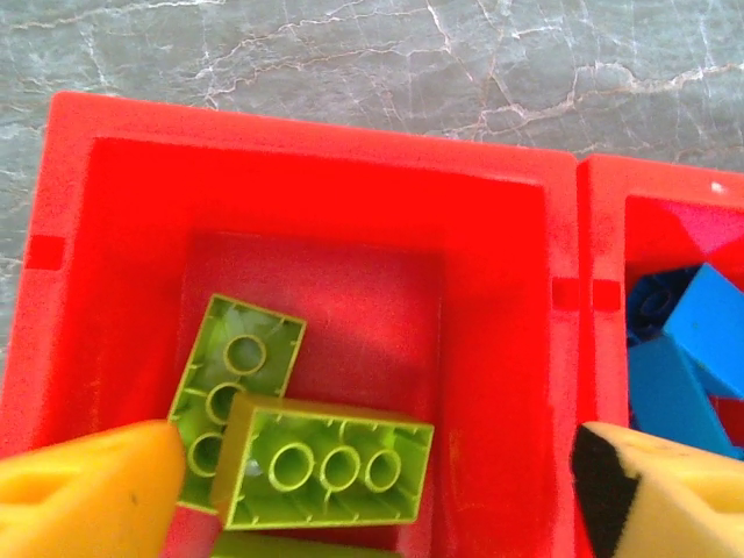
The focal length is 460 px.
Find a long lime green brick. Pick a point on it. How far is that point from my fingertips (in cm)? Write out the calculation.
Where the fingertips would meet: pixel (372, 449), depth ≈ 9.4 cm
Long lime green brick: pixel (247, 345), depth ≈ 14.8 cm
Ahead = object depth − fingertip depth = 14.8 − 9.4 = 5.4 cm
Right of the fingertips ≈ -4.0 cm
Down from the fingertips ≈ -1.3 cm
Total distance = √(ahead² + right² + down²) = √(5.4² + (-4.0)² + (-1.3)²) = 6.8 cm
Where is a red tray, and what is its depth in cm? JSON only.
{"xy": [424, 252], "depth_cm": 17.7}
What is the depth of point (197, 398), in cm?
14.3
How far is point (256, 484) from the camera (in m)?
0.123
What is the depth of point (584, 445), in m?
0.090
